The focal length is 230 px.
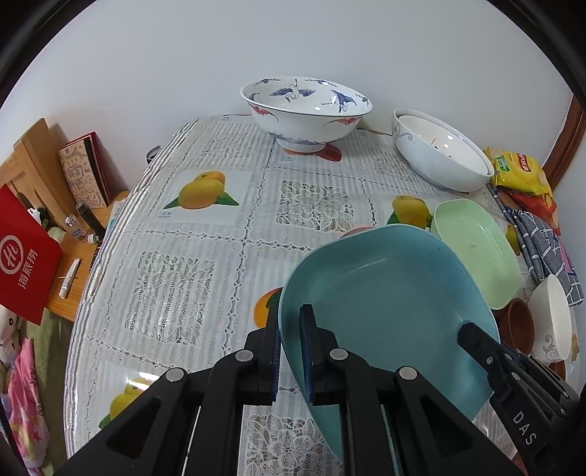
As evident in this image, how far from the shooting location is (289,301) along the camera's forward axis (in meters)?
0.13

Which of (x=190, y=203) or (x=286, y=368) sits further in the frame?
(x=190, y=203)

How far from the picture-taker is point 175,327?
160mm

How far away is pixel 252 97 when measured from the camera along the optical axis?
0.27 metres

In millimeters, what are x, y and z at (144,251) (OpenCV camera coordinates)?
(-145, -4, 194)

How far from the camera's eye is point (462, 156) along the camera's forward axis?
302mm

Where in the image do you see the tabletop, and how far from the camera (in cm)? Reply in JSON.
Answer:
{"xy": [182, 256], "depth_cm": 19.4}

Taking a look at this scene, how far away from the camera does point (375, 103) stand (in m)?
0.33

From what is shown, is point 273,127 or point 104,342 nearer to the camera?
point 104,342

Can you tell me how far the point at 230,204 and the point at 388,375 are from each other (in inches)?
8.44

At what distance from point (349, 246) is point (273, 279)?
74 millimetres

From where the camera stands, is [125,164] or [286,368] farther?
[125,164]

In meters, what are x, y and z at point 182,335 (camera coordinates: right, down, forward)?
(-0.085, 0.064, 0.158)

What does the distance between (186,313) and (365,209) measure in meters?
0.21

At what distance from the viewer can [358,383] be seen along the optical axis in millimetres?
63

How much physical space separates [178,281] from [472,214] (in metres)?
0.37

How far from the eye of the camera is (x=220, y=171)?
0.26 m

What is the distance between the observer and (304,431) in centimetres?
12.6
